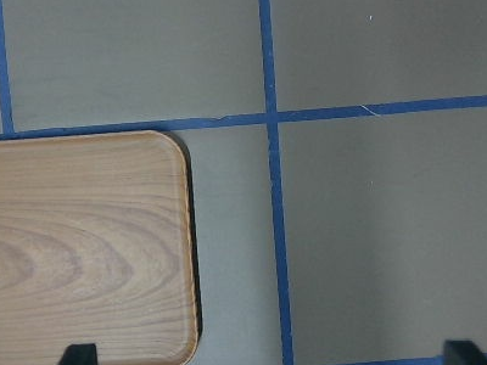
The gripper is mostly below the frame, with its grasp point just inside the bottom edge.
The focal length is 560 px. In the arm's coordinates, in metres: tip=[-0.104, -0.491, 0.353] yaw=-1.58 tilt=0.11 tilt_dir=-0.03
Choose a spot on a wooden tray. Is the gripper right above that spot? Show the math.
Wooden tray: pixel (6, 252)
Going straight down, the gripper lands at: (239, 215)
Error right in the image ≈ -0.217 m
Error up in the image ≈ -0.032 m
Image right, in the arm's axes = (cos(yaw), sin(yaw)) = (cos(-1.58), sin(-1.58)) = (-0.009, -1.000)
Image up, in the arm's axes = (-sin(yaw), cos(yaw)) = (1.000, -0.009)
Move = error right × image right + error up × image up = -0.217 × (-0.009, -1.000) + (-0.032) × (1.000, -0.009) = (-0.030, 0.217) m
Target = tip + move = (-0.104, -0.491) + (-0.030, 0.217) = (-0.134, -0.274) m
Length of the move = √((-0.030)² + 0.217²) = 0.219 m
Lined up (within 0.02 m)? 0.219 ≥ 0.02, so no
